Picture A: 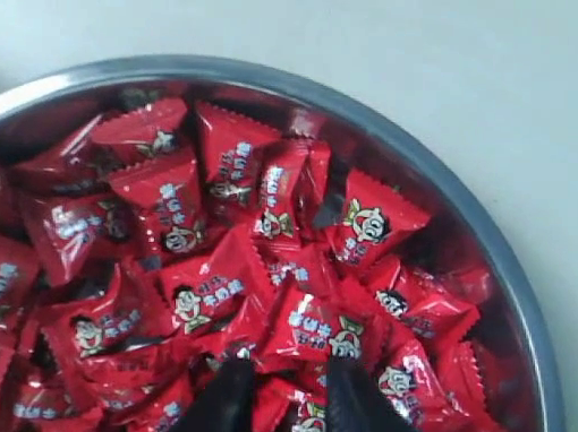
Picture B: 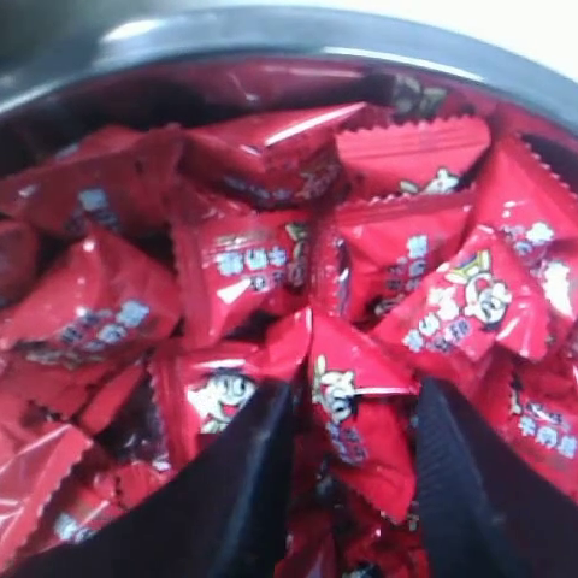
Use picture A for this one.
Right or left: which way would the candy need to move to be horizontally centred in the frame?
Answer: Left.
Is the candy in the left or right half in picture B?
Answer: Right.
